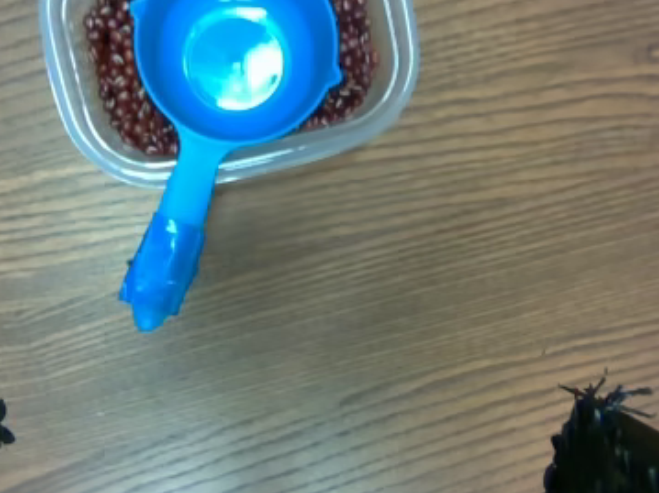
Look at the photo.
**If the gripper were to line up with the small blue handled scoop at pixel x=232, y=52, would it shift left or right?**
Left

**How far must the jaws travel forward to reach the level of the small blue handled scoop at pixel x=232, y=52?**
0.229 m

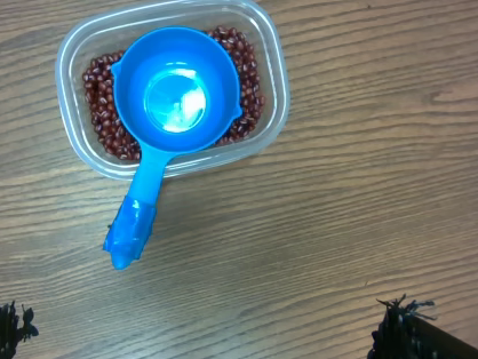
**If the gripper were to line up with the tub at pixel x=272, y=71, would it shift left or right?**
Right

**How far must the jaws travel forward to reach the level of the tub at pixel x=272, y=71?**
0.211 m

